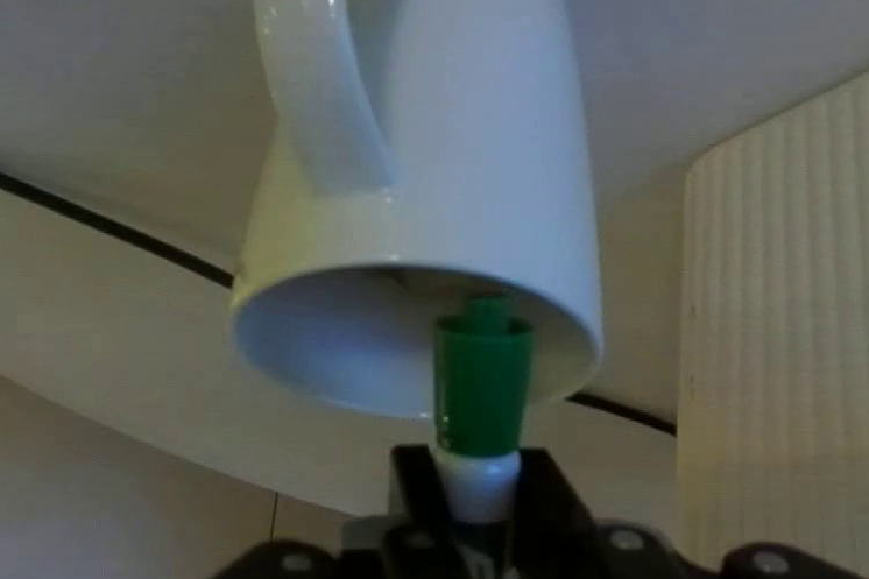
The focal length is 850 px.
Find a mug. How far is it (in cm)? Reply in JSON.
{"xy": [422, 200], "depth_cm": 16.3}
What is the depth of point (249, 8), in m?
0.247
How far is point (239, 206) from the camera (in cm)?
34.7
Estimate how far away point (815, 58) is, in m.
0.239
